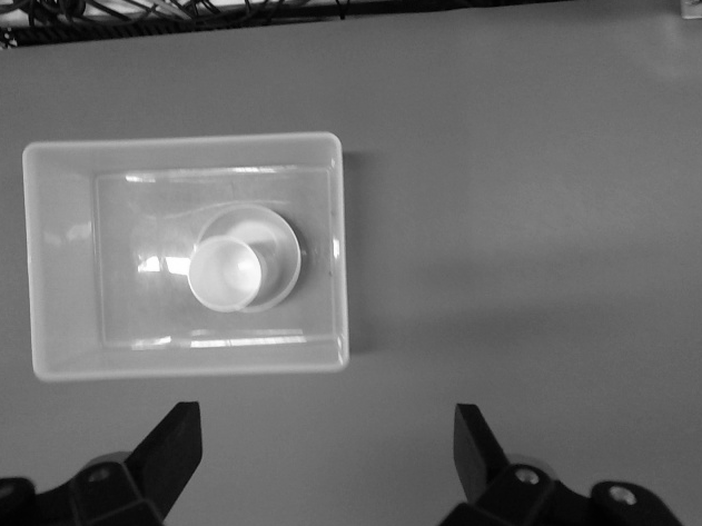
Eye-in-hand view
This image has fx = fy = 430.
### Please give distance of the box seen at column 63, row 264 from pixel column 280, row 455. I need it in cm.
34.1 centimeters

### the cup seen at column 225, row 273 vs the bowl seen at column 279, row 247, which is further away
the bowl

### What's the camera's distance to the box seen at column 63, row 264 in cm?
48.5 centimeters

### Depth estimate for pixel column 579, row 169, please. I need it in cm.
54.0 centimeters

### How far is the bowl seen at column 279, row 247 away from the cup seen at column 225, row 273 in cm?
9.4 centimeters

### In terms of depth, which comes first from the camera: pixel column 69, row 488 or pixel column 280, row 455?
pixel column 69, row 488

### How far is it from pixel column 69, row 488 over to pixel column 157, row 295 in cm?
46.8 centimeters

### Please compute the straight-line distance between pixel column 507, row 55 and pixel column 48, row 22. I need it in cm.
57.1 centimeters

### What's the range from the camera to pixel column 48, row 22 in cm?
53.4 centimeters

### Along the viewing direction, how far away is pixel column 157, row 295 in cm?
53.7 centimeters

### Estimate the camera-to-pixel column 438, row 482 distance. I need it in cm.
53.9 centimeters

